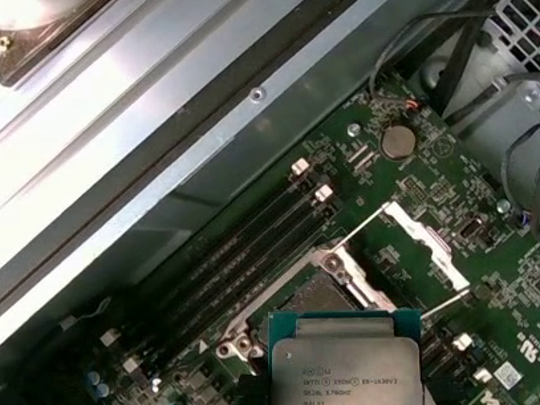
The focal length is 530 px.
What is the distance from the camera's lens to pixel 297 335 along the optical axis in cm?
15.3

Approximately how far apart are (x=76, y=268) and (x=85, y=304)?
130 mm

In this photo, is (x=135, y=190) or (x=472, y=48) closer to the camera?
(x=135, y=190)

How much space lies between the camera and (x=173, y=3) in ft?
1.123

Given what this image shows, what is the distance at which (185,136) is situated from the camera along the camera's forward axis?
18.0 centimetres

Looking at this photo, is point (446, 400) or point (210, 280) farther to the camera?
point (210, 280)

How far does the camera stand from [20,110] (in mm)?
355

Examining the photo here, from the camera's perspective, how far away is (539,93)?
31.0cm

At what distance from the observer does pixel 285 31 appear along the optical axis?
6.95 inches

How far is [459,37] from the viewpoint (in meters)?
0.320

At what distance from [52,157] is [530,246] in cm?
30.5

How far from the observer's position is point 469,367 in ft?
0.978

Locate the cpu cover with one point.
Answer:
(437, 252)

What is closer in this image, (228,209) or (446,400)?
(446,400)

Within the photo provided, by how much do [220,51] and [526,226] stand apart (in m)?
0.218

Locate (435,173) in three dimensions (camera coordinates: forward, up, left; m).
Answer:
(0.310, 0.018, -0.100)

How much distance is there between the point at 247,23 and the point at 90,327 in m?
0.210

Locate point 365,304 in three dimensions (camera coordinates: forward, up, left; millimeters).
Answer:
(303, -59, -56)
